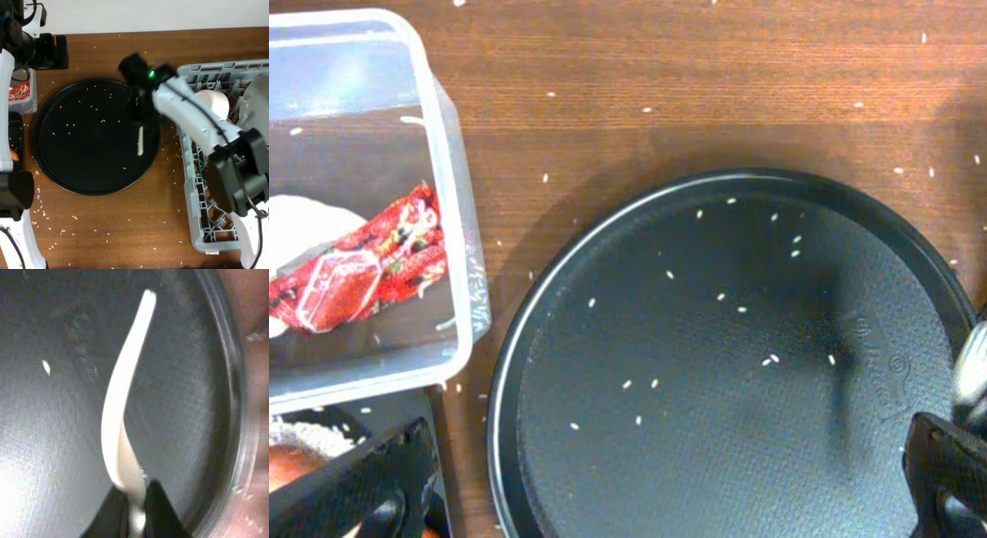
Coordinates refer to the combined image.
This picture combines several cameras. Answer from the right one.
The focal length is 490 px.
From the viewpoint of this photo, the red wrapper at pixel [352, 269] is 330 millimeters away.
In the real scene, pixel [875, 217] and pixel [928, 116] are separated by 97 millimeters, point to point.
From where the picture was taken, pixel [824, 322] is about 350 millimeters away.
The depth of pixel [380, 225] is 332 millimeters.
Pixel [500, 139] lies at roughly 349 millimeters from the camera.
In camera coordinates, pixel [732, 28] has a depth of 354 millimeters.
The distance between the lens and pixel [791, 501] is 348 millimeters.
